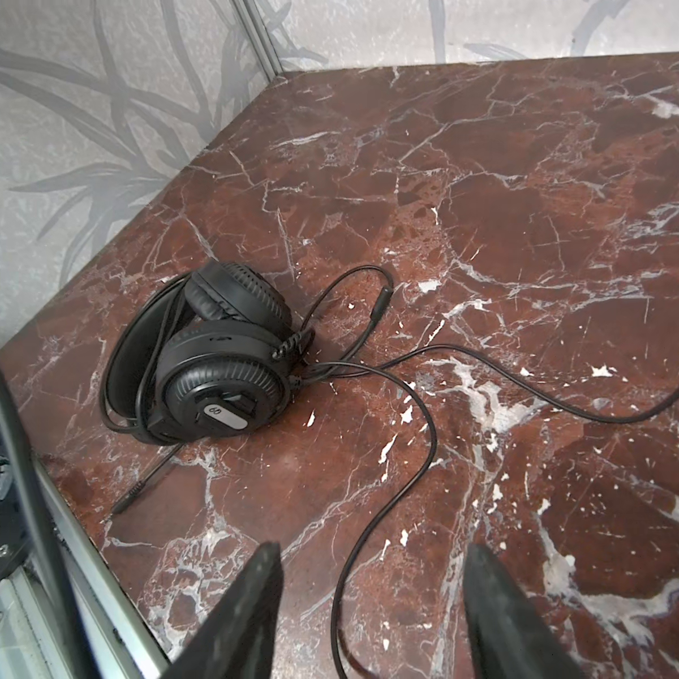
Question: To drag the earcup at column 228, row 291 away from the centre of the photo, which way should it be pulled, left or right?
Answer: Left.

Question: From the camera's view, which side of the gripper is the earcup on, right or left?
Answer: Left.

